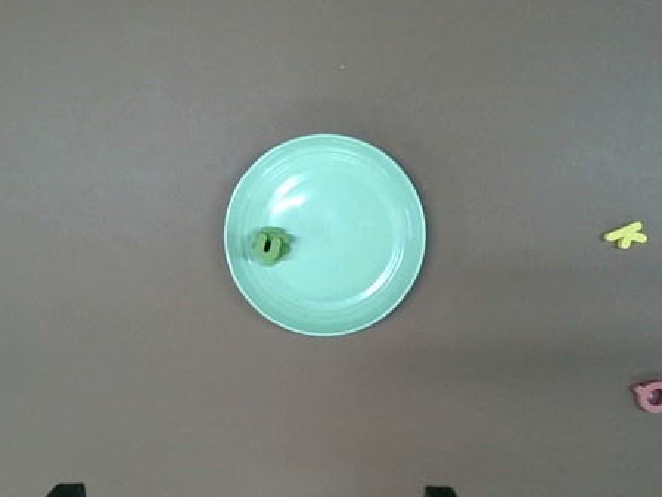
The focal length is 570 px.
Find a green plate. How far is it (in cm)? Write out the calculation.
Position in the image: (331, 189)
Edges: (254, 164), (396, 306)
Apparent size = sqrt((396 - 254)^2 + (306 - 164)^2) = 201 px
True size ≈ 19.9 cm
Depth = focal length * true size / apparent size = 570 * 19.9 / 201 = 56.4 cm
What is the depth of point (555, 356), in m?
0.586
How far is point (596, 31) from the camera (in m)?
0.534
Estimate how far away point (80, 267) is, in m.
0.624
